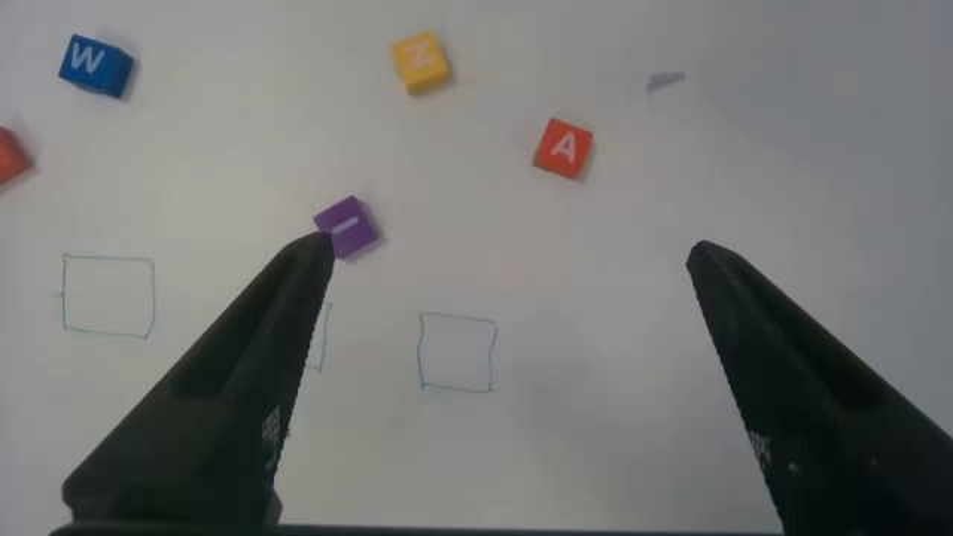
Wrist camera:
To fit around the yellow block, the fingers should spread 3.3 centimetres.
